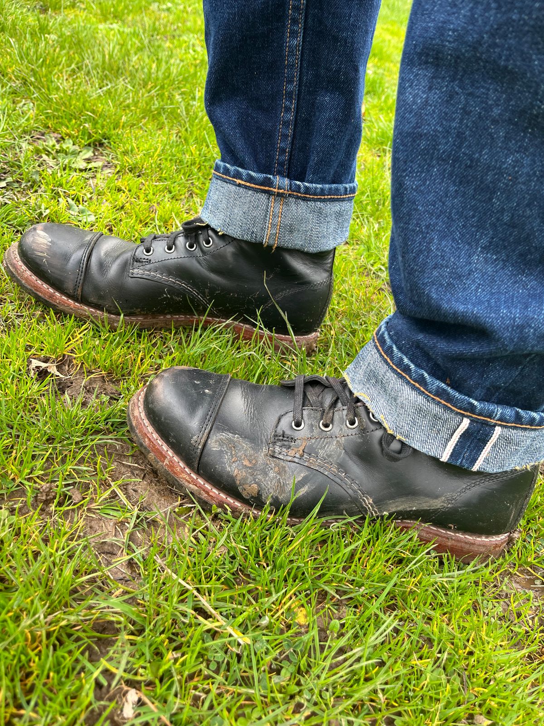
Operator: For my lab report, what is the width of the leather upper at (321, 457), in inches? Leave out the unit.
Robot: 3.7
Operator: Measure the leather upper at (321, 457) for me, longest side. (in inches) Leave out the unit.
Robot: 11.5
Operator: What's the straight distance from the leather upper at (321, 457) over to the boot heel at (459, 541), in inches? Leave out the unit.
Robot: 4.8
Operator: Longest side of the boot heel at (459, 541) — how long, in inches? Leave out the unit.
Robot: 3.3
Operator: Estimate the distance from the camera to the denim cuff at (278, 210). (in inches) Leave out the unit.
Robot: 20.2
